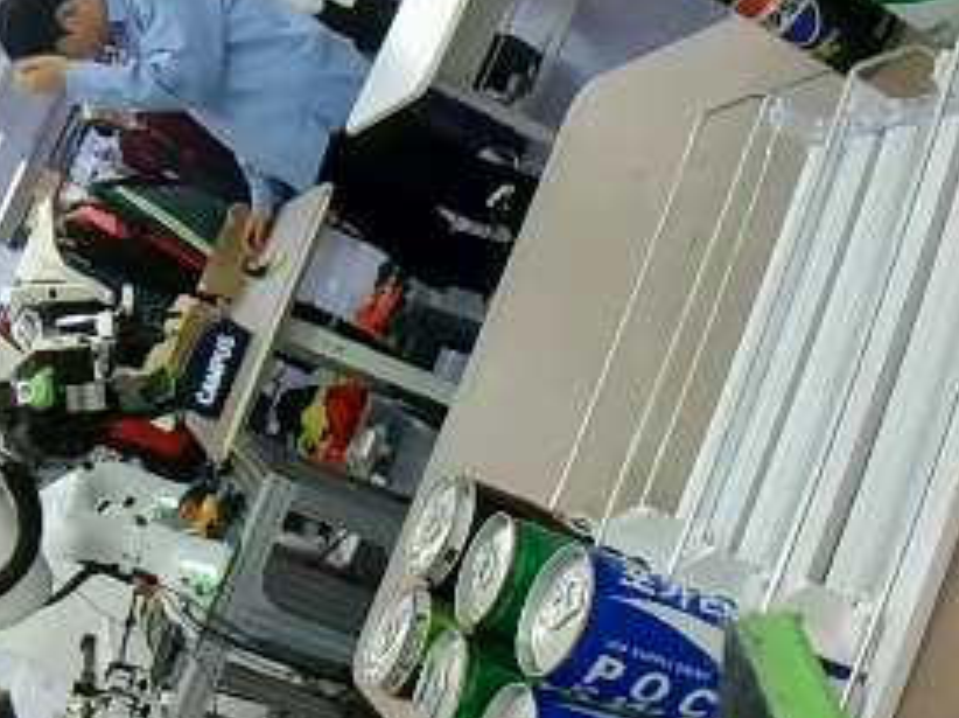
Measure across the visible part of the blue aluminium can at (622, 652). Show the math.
True size ≈ 5.2 cm
Edge pixels: (605, 706), (649, 573)
Apparent size = sqrt((649 - 605)^2 + (706 - 573)^2) = 140 px
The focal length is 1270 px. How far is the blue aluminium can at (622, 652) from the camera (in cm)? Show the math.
Distance = focal length * true size / apparent size = 1270 * 5.2 / 140 = 47.2 cm
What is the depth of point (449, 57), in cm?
201.3
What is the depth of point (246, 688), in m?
2.934
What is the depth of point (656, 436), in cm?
76.1
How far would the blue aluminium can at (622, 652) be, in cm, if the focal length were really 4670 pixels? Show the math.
Distance = focal length * true size / apparent size = 4670 * 5.2 / 140 = 173.5 cm
